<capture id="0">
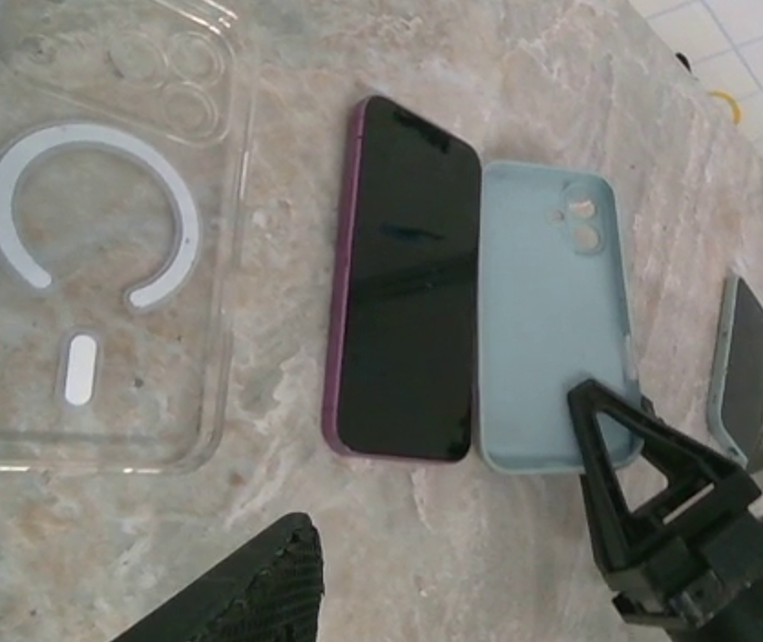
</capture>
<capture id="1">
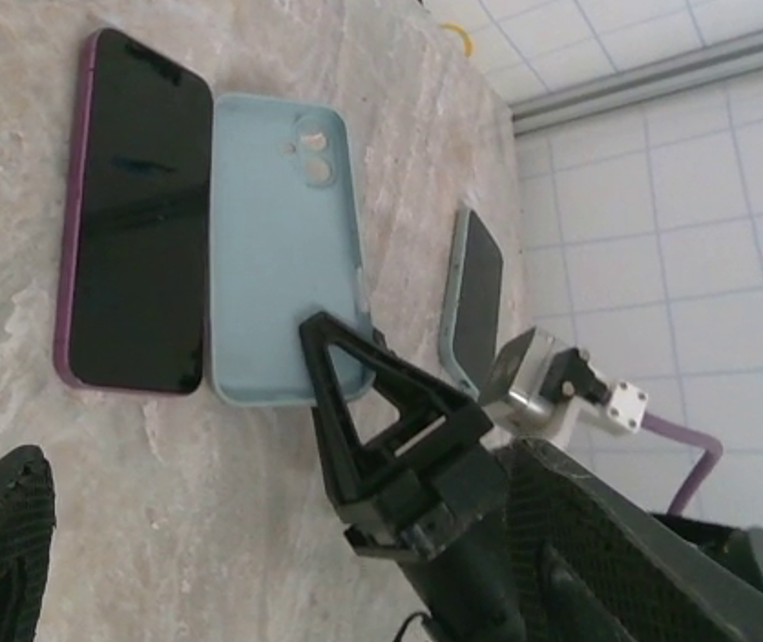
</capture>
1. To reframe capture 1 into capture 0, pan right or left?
left
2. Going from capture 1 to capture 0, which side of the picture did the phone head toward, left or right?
right
